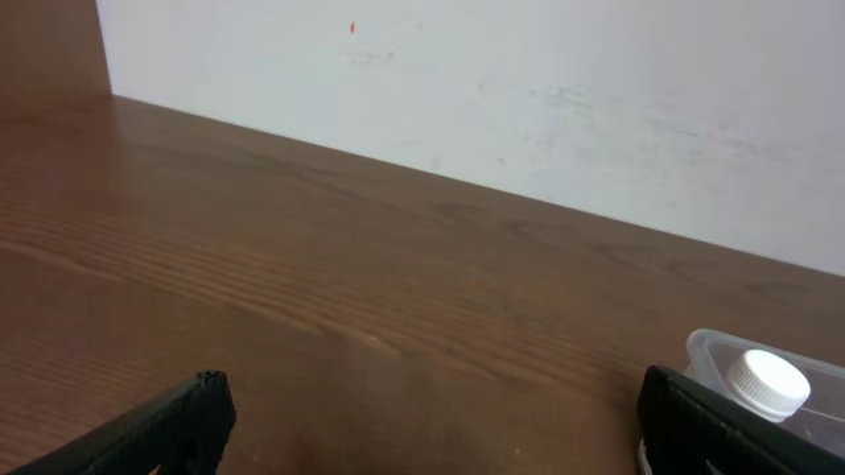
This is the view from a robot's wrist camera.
- How much farther forward along the gripper's axis is the white cap than the fingertips?
- 8.4 centimetres
- Compute the lateral displacement of the white cap from the center of the fingertips.
- right by 16.7 centimetres
